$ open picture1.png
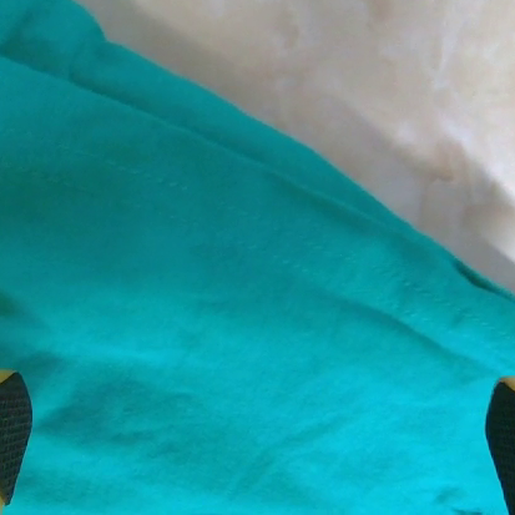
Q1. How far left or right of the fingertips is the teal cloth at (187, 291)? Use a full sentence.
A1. For the fingers to line up with the teal cloth at (187, 291), the hand should shift 0.018 meters to the left.

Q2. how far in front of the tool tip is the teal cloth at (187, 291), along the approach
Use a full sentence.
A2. The axial distance from the jaws to the teal cloth at (187, 291) is 0.038 meters.

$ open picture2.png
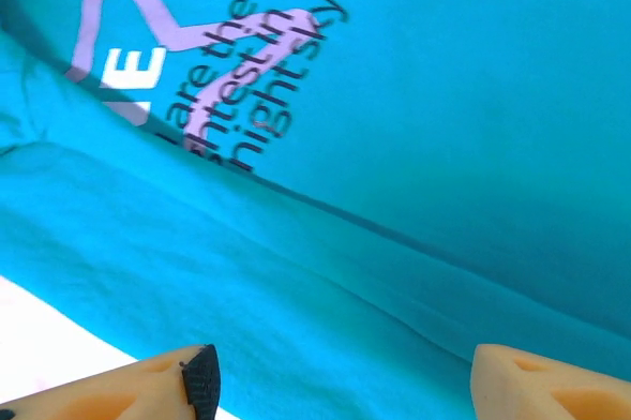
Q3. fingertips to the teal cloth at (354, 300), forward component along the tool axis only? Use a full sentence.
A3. Along the tool axis, the teal cloth at (354, 300) sits beyond the tool tip by 0.064 meters.

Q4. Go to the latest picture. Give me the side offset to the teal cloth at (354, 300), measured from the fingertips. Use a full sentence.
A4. For the fingers to line up with the teal cloth at (354, 300), the hand should shift 0.004 meters to the right.

